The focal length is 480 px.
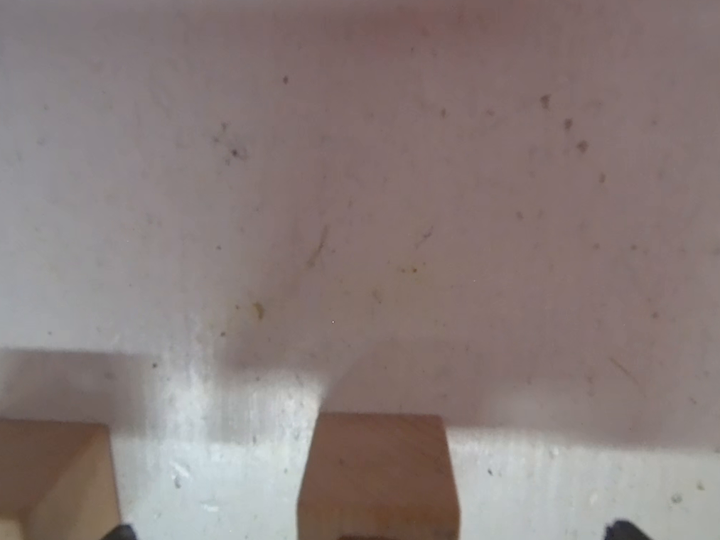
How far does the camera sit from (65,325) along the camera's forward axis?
11.2 centimetres

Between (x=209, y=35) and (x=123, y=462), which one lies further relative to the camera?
(x=123, y=462)

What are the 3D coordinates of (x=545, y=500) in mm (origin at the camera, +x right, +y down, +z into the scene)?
(46, 53, 116)

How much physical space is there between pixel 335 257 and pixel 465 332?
3.3 cm

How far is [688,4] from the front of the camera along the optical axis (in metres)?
0.087

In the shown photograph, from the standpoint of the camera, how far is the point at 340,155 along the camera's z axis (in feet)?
0.323

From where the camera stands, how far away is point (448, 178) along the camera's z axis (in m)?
0.098

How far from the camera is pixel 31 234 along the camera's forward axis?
10.7 centimetres

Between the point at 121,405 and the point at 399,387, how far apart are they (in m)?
0.067

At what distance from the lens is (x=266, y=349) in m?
0.111

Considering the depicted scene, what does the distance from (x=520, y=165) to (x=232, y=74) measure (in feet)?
0.197

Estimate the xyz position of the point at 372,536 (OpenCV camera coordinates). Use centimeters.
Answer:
(0.2, 4.4, 8.3)

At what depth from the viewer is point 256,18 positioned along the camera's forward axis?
0.305 feet

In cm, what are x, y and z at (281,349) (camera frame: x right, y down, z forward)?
(-1.8, 1.7, 11.0)

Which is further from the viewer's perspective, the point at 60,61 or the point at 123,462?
the point at 123,462

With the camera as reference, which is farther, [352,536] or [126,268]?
[126,268]

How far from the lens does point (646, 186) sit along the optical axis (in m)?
0.095

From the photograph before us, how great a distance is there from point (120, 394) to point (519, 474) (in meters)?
0.098

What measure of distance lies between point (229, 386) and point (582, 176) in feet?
0.293

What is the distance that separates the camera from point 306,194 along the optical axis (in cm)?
10.1

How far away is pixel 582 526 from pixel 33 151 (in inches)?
5.89
